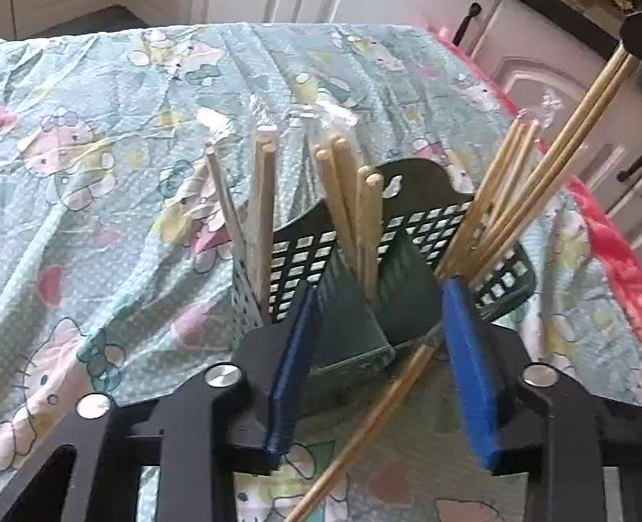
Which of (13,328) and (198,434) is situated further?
(13,328)

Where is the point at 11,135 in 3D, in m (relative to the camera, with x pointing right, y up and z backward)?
(-0.310, 0.106, -0.339)

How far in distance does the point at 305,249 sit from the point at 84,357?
0.567ft

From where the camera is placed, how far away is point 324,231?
0.235 m

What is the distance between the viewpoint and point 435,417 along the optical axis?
0.312 meters

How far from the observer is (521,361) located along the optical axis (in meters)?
0.085

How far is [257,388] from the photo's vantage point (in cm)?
8.3

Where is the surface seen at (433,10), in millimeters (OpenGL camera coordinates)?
(196, 447, -673)

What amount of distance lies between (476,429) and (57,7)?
5.230 ft

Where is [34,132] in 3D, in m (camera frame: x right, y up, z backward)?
(-0.285, 0.110, -0.348)

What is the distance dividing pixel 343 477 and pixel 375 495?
0.084 ft

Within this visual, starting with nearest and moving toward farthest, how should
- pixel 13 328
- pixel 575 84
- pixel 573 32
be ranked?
pixel 13 328 → pixel 573 32 → pixel 575 84

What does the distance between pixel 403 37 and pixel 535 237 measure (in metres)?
0.395

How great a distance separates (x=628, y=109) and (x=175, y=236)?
0.695 m

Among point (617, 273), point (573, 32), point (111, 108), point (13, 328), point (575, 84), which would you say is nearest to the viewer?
point (13, 328)

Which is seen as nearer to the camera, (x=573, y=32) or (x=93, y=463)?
(x=93, y=463)

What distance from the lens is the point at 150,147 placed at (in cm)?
37.8

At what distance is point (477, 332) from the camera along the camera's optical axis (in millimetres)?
95

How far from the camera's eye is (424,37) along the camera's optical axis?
0.632 metres

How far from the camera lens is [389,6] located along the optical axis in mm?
723

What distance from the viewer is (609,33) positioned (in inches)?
19.48

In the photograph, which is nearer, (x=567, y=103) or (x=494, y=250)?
(x=494, y=250)

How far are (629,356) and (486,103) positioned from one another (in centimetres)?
39.4
